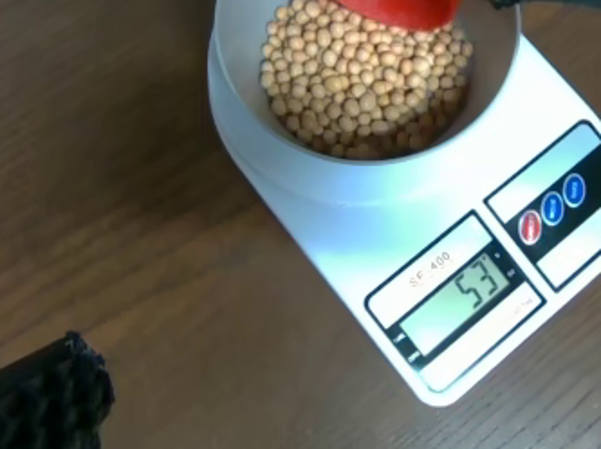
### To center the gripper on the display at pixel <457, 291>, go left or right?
right

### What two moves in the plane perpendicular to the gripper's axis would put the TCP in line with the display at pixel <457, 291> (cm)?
3.3 to the right and 9.4 down

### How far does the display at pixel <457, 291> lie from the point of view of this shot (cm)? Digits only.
26.9

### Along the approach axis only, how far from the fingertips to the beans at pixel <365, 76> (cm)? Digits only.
17.4

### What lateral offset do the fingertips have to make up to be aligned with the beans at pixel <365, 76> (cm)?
0.8 to the left

